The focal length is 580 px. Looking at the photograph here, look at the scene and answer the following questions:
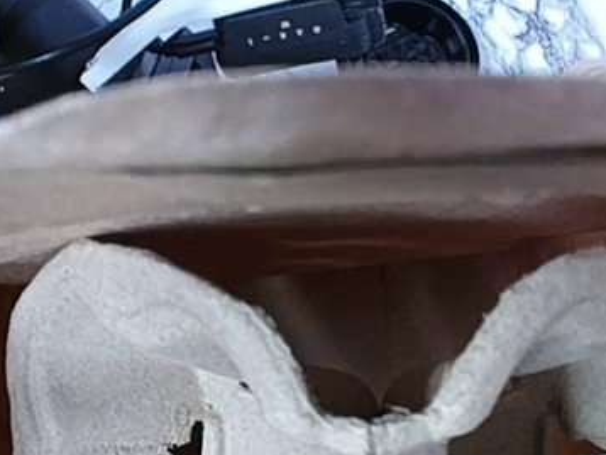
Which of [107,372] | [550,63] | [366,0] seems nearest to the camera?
[107,372]

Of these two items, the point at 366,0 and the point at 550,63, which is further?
the point at 550,63

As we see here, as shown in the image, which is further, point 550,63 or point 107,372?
point 550,63

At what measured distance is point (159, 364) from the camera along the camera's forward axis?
0.130 metres

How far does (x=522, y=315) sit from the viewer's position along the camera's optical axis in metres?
0.077

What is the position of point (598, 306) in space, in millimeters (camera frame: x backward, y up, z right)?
(-87, -13, 48)

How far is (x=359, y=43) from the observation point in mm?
171

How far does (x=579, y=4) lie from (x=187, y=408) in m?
0.390

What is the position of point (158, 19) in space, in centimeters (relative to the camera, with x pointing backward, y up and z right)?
(-17.1, 6.4, -4.6)

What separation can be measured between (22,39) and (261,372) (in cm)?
14.9

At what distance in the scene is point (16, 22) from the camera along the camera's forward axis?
0.542 feet

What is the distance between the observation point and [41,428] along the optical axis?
12.5 cm

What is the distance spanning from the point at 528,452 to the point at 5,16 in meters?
0.196

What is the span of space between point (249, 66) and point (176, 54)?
0.024 m

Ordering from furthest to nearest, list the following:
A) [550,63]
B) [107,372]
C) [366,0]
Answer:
[550,63] → [366,0] → [107,372]

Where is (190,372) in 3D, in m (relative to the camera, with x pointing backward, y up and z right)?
(-0.131, -0.033, -0.026)

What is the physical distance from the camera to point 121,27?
0.177m

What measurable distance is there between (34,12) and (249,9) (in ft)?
0.236

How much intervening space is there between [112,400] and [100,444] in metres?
0.013

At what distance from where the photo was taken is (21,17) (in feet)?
0.544

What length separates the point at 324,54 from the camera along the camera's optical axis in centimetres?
17.5

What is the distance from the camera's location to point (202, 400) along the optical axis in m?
0.133
